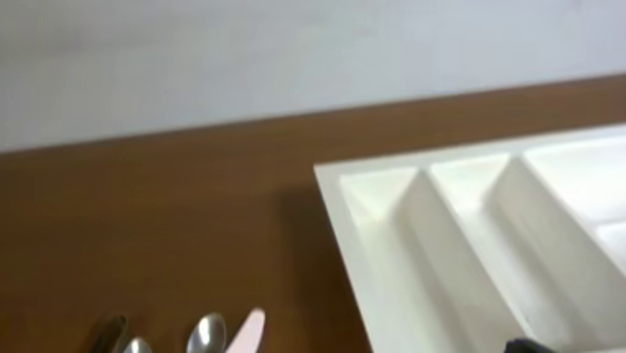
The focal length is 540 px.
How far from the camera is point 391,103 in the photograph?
2.153 feet

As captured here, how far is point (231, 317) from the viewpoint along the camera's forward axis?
0.400 metres

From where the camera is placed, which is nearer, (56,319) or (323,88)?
(56,319)

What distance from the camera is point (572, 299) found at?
0.408 metres

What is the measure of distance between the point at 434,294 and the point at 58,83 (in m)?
0.457

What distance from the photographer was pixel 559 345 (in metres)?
0.375

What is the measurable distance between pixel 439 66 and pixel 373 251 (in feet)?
0.988

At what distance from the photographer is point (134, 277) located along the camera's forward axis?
435 millimetres

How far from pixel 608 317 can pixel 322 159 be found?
0.286 m

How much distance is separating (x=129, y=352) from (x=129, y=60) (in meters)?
0.350

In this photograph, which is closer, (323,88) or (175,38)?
(175,38)

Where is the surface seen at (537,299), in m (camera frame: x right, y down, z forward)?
(0.161, 0.089, 0.408)

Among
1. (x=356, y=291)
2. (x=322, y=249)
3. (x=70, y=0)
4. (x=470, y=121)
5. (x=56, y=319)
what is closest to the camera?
(x=356, y=291)

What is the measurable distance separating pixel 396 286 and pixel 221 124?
0.312 meters

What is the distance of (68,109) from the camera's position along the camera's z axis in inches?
23.60

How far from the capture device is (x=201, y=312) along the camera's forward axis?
1.327 ft

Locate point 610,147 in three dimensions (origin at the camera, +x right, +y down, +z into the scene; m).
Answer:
(0.256, -0.025, 0.497)

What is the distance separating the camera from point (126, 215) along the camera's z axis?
19.78 inches

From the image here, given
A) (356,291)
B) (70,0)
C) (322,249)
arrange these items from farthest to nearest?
(70,0)
(322,249)
(356,291)

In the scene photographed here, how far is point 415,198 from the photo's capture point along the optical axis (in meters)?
0.477

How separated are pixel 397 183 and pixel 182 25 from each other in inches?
11.49

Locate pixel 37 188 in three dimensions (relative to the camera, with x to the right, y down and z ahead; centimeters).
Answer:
(-29.7, 1.3, 54.4)

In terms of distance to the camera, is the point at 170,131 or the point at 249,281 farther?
the point at 170,131
